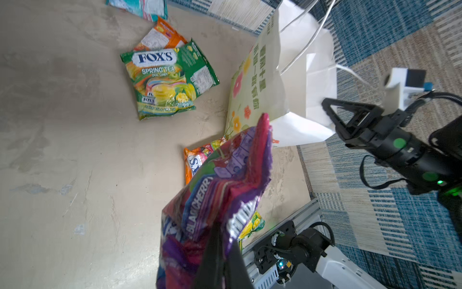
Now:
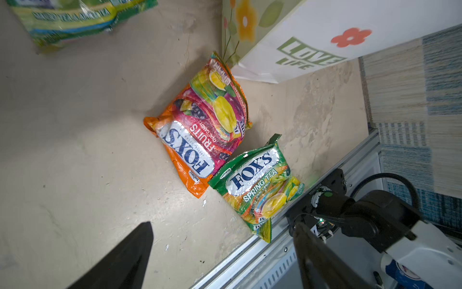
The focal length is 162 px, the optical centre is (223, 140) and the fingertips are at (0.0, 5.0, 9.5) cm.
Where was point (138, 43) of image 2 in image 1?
[180, 122]
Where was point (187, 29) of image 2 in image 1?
[204, 119]
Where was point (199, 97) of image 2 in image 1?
[213, 150]
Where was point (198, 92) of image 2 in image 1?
[213, 148]
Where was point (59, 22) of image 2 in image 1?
[154, 110]
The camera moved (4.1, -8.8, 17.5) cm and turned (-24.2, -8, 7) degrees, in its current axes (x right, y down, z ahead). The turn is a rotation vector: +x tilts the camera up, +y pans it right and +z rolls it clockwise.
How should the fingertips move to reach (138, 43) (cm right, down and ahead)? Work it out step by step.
In image 1: (180, 122)
Lens distortion: small
With the camera's turn undone = (180, 122) rotated by (24.2, 8, -7) degrees = (193, 51)
Disparity in x = 193 - 138 = 55 px
Pixels from centre = 193 - 223 = -30 px
Depth = (focal length * move right - pixels from centre * move ahead) / disparity = (162 * 4.1 - (-30) * 17.5) / 55 = (664.2 - (-525)) / 55 = 1189.2 / 55 = 21.6 cm
Right of the camera ~ -11.3 cm
Down from the camera ~ -12.1 cm
From the fingertips = (right, down, depth) - fingertips = (-11.3, -12.1, 21.6) - (0.0, 5.0, 9.5) = (-11.3, -17.1, 12.1) cm
Between the fingers? no
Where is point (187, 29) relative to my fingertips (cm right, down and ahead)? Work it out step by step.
In image 1: (204, 119)
Lens distortion: small
With the camera's turn undone = (204, 119) rotated by (24.2, 8, -7) degrees = (218, 43)
Disparity in x = 218 - 187 = 31 px
Pixels from centre = 218 - 223 = -5 px
Depth = (focal length * move right - pixels from centre * move ahead) / disparity = (162 * 4.1 - (-5) * 17.5) / 31 = (664.2 - (-87.5)) / 31 = 751.7 / 31 = 24.2 cm
Right of the camera ~ -5.4 cm
Down from the camera ~ -15.5 cm
From the fingertips = (right, down, depth) - fingertips = (-5.4, -15.5, 24.2) - (0.0, 5.0, 9.5) = (-5.4, -20.5, 14.7) cm
Between the fingers? no
